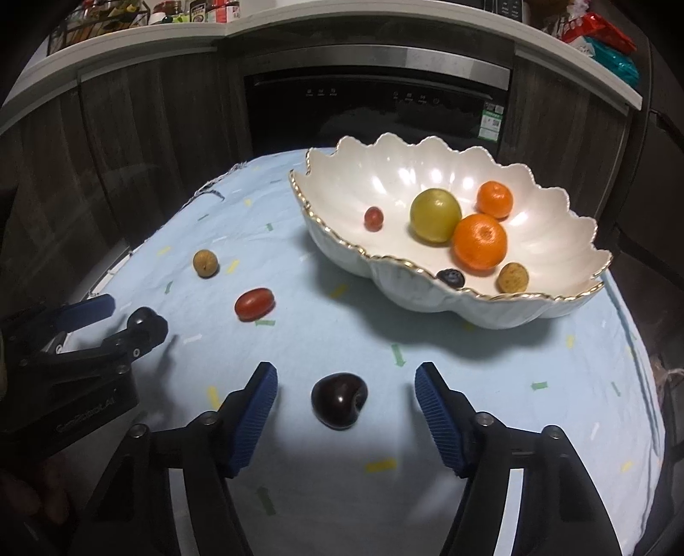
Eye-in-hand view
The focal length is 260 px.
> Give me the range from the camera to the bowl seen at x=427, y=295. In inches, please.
4.7
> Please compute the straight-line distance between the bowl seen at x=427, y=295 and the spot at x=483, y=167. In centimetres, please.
25.6
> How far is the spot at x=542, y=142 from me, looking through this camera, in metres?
0.365
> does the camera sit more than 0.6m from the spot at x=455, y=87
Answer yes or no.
No
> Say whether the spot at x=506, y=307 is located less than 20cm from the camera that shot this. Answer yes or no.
Yes
